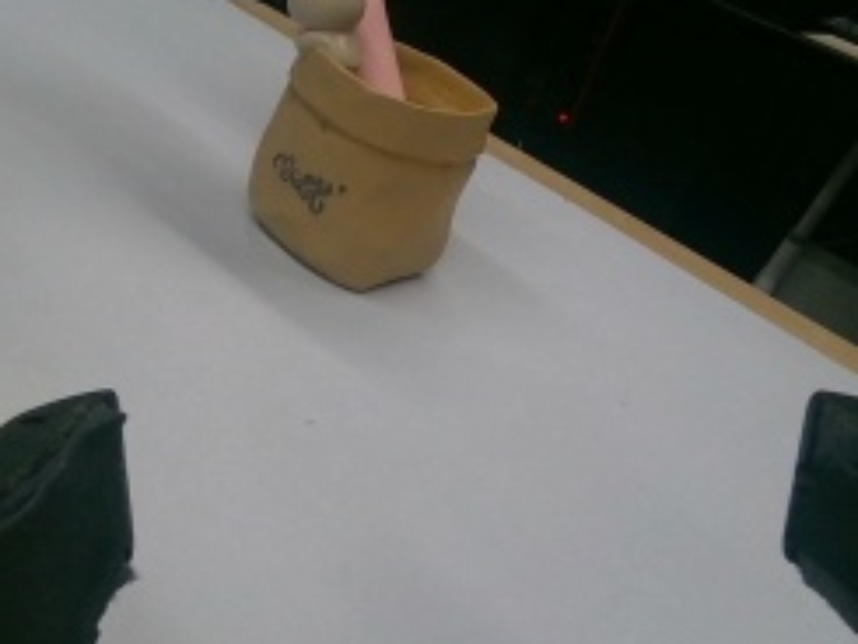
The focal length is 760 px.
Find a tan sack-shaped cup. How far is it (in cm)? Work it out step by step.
Location: (365, 155)
Endpoints: (272, 122), (456, 201)
Apparent size = sqrt((456 - 272)^2 + (201 - 122)^2) = 200 px
Actual size ≈ 7.6 cm
Depth = focal length * actual size / apparent size = 760 * 7.6 / 200 = 28.9 cm
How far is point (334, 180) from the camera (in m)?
0.276
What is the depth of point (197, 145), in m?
0.362
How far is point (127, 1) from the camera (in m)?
0.506
